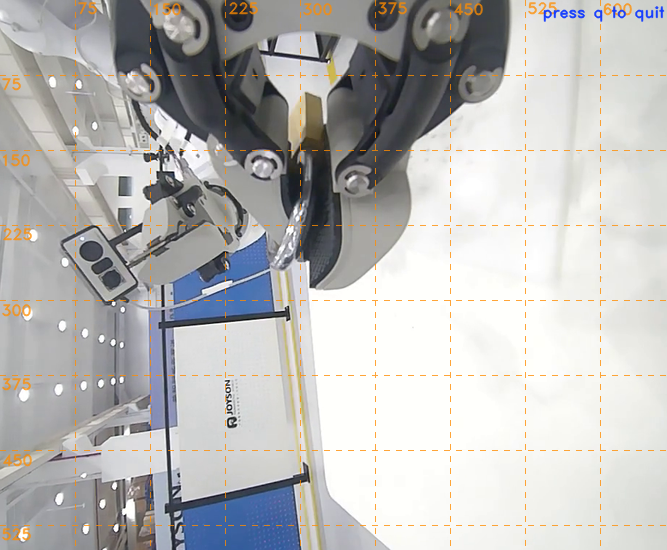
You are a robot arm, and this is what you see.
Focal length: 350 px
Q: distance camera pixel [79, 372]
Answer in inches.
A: 259.9 in
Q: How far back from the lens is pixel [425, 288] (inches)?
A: 15.6 in
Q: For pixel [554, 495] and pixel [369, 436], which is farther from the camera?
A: pixel [369, 436]
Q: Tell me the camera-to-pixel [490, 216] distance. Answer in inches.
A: 12.1 in
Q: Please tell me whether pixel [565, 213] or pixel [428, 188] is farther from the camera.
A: pixel [428, 188]
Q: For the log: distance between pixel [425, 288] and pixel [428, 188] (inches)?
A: 4.3 in
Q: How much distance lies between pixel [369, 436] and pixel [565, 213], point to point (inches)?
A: 16.0 in
